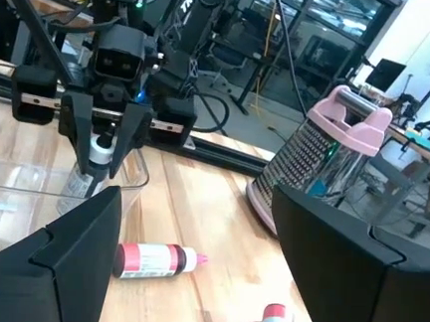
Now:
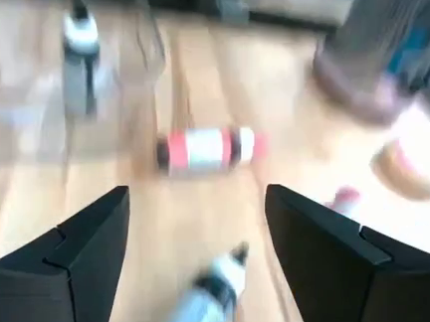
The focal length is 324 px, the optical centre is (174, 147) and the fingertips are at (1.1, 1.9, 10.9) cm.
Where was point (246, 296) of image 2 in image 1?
out of view
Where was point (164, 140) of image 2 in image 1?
[120, 245]
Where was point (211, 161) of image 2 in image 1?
[159, 269]
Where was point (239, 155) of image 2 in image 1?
[183, 266]
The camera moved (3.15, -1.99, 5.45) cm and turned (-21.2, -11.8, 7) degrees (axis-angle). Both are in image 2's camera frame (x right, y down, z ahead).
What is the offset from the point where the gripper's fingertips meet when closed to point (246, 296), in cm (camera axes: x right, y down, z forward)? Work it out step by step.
Same point in image 1: out of view, so can't triangulate
Estimated depth ~ 25.3 cm
Right of the camera = (x - centre x) * depth / focal length = (246 - 174) * 25.3 / 324 = 5.6 cm
Down from the camera = (y - centre y) * depth / focal length = (296 - 147) * 25.3 / 324 = 11.6 cm
From the fingertips = (right, down, depth) - fingertips = (5.6, 11.6, 25.3) - (1.1, 1.9, 10.9) = (4.5, 9.7, 14.4) cm
Between the fingers? no
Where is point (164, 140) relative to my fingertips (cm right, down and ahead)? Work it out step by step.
Same point in image 1: (120, 245)
Lens distortion: small
Without the rotation = (120, 245) rotated by (21.2, 11.8, -7) degrees = (193, 123)
Disparity in x = 193 - 164 = 29 px
Pixels from centre = 193 - 174 = 19 px
Depth = (focal length * move right - pixels from centre * move ahead) / disparity = (324 * 3.15 - 19 * 5.45) / 29 = (1020.6 - 103.55) / 29 = 917.05 / 29 = 31.6 cm
Right of the camera = (x - centre x) * depth / focal length = (164 - 174) * 31.6 / 324 = -1.0 cm
Down from the camera = (y - centre y) * depth / focal length = (140 - 147) * 31.6 / 324 = -0.7 cm
From the fingertips = (right, down, depth) - fingertips = (-1.0, -0.7, 31.6) - (1.1, 1.9, 10.9) = (-2.1, -2.6, 20.7) cm
Between the fingers? no
